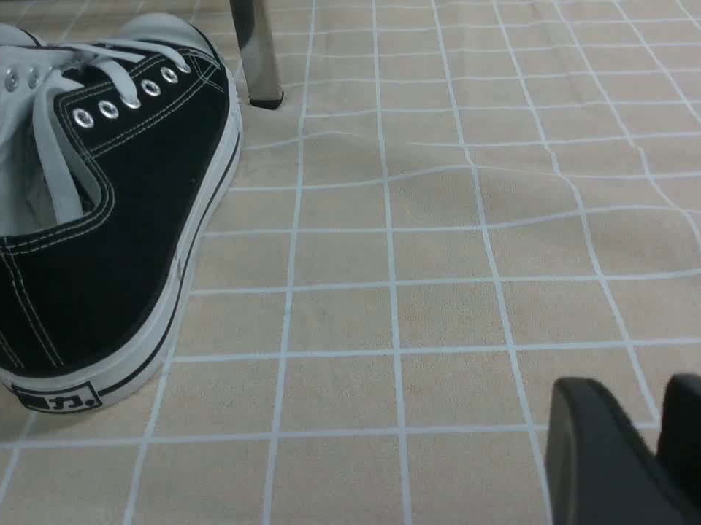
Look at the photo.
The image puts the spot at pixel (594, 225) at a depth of 348mm.
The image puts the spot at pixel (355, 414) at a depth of 277mm.
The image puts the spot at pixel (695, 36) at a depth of 493mm.
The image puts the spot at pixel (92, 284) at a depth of 257mm.
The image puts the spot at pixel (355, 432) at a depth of 270mm.
